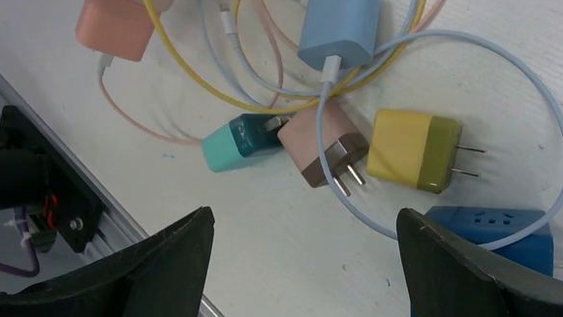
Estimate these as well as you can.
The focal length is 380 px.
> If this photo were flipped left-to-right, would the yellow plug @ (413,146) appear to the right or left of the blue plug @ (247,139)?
left
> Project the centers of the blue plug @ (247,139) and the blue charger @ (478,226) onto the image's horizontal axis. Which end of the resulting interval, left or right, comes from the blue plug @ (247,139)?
left
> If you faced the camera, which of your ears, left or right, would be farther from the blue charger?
right
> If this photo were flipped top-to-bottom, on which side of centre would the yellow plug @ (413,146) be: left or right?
right
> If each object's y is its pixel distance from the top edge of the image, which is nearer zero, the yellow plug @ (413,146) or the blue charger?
the yellow plug
